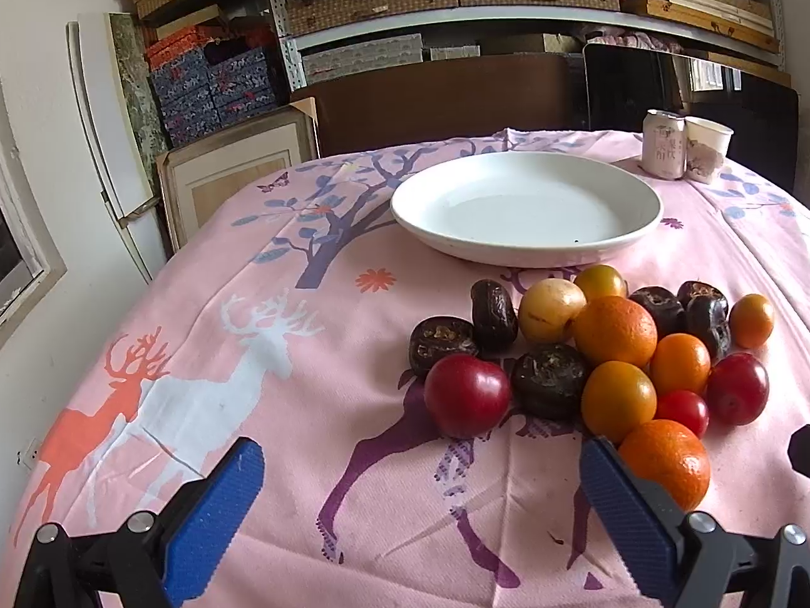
The horizontal direction the small red tomato at column 466, row 392 must move in the image to reach the paper cup is right.
With respect to the white plate at column 528, row 208, the paper cup is positioned to the right in the frame.
If the robot picked up the yellow fruit at column 619, row 395, it would carry it to the small red tomato at column 466, row 392 by moving it to the left in the frame.
Against the small red tomato at column 466, row 392, in depth from the camera, the paper cup is farther.
the depth move for the small red tomato at column 466, row 392 to reach the white plate at column 528, row 208, relative to the camera, is farther
In distance from the camera, the yellow fruit at column 619, row 395 compared with the white plate at column 528, row 208 is closer.
Vertical direction in the photo, the paper cup to the yellow fruit at column 619, row 395: down.
The answer for where the paper cup is vertically in the image relative to the small red tomato at column 466, row 392 is up.
